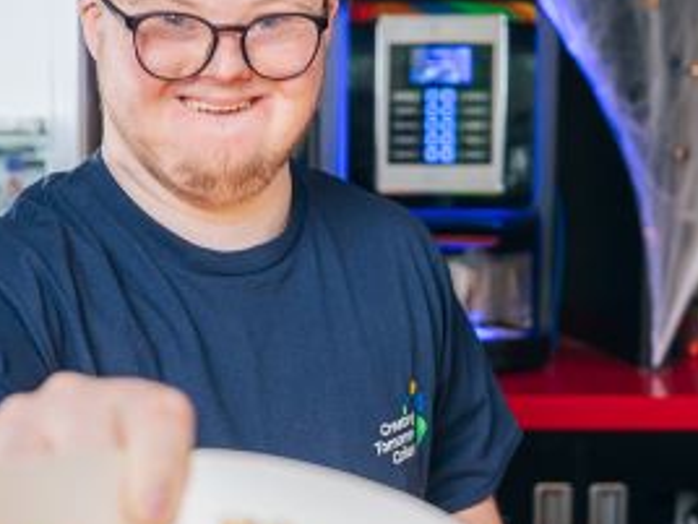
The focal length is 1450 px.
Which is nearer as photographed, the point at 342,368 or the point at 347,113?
the point at 342,368

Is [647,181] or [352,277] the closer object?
[352,277]

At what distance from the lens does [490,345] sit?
9.01ft

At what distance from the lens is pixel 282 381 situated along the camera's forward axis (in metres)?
1.39

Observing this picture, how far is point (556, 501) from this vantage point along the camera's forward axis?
2597 mm

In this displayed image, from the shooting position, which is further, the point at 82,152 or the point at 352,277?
the point at 82,152

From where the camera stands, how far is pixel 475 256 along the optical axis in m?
2.81

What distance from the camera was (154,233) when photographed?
1.40 m

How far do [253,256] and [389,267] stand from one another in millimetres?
167

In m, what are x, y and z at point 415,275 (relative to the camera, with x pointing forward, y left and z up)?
(1.54, -0.07, -0.01)

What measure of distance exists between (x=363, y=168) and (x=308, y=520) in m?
2.12

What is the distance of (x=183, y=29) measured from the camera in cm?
129

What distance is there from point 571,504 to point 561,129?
941mm

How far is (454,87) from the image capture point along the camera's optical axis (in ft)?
8.92

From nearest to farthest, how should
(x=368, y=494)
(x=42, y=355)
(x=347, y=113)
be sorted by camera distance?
(x=368, y=494) < (x=42, y=355) < (x=347, y=113)

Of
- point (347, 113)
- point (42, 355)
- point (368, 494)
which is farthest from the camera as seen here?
point (347, 113)

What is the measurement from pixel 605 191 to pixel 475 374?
4.86ft

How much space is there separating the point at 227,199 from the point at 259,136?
3.1 inches

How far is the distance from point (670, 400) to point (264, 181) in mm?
1379

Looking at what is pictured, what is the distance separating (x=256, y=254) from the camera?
1427mm

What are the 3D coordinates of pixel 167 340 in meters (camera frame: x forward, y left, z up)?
(1.37, 0.17, -0.07)

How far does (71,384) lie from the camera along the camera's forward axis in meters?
0.66

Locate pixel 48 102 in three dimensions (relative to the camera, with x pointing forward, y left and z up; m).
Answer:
(2.92, 0.61, 0.32)
